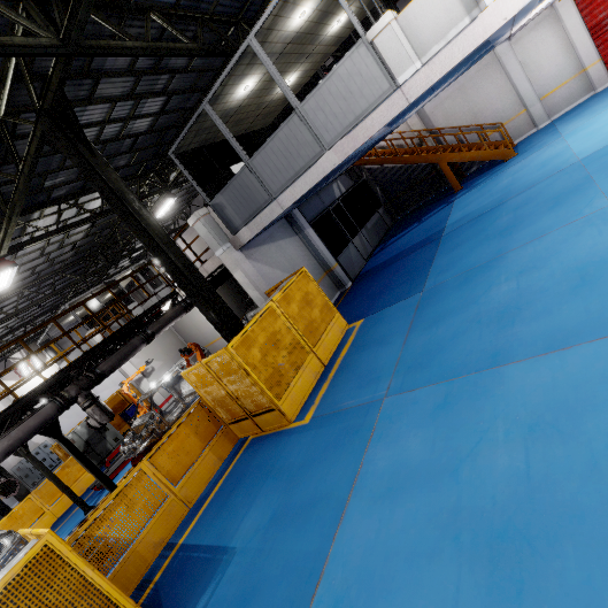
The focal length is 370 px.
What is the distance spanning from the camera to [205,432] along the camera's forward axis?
342 inches

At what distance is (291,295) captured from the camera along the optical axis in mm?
9771

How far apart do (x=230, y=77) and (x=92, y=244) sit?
47.9ft

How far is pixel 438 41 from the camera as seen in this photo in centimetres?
726

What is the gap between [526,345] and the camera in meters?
5.27

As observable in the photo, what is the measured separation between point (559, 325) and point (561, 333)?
0.67ft

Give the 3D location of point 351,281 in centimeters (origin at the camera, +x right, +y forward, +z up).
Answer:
(195, 1535, 93)

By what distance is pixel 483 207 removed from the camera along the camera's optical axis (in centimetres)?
1226

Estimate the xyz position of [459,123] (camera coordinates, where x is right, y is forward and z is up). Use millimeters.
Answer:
(7291, 17756, 8458)

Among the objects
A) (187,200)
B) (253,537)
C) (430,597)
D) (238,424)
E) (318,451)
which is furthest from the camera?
(187,200)

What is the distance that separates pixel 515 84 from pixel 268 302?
15.3m

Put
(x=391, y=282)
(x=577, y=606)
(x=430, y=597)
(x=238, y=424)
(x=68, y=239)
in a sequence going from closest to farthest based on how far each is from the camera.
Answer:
(x=577, y=606), (x=430, y=597), (x=238, y=424), (x=391, y=282), (x=68, y=239)

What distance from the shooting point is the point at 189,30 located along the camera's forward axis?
10.4 meters

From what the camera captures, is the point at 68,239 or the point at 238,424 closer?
the point at 238,424

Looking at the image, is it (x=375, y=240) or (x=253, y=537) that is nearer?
(x=253, y=537)

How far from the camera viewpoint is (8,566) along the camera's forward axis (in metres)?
4.57

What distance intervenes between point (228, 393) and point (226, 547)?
3261 mm

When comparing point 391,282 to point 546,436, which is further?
point 391,282

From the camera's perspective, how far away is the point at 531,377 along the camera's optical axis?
4702 millimetres

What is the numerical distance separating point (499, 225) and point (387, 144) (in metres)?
11.0

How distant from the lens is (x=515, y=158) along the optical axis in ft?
49.3

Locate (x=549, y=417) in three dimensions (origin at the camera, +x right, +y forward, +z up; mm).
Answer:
(2707, 4034, -1259)

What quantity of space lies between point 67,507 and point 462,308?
17.2 metres
